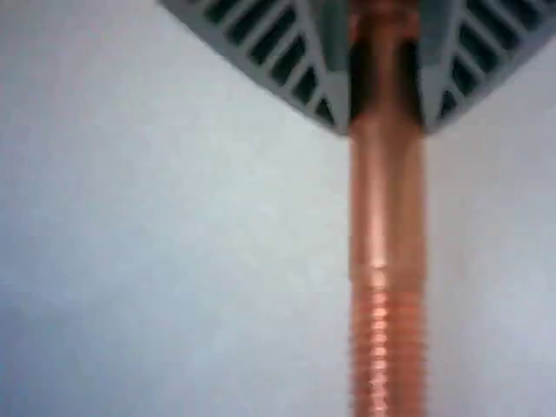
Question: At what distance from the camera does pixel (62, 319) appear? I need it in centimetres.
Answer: 17.3cm, roughly.

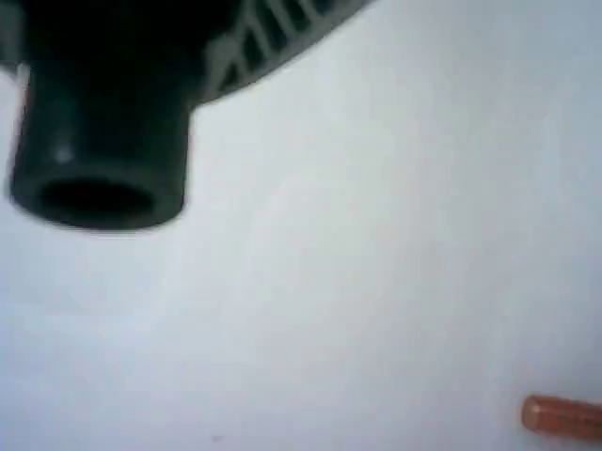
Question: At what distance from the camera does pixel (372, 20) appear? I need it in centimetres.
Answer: 22.2cm, roughly.

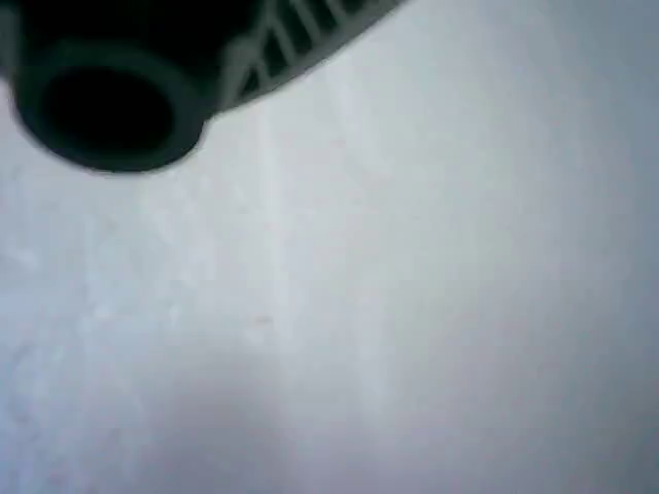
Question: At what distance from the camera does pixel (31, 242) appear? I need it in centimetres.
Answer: 20.7cm, roughly.

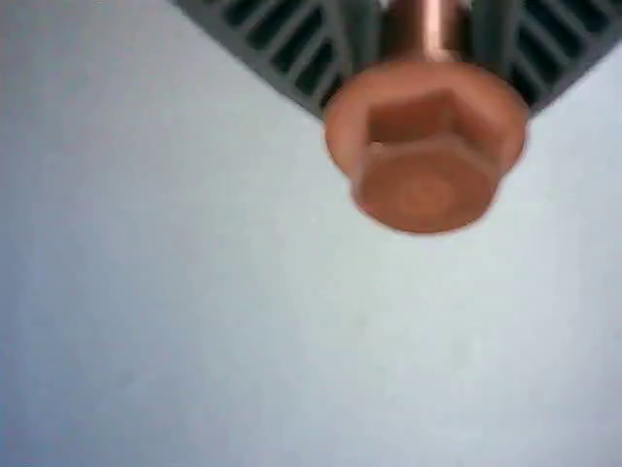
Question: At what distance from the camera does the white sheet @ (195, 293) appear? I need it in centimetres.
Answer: 21.9cm, roughly.

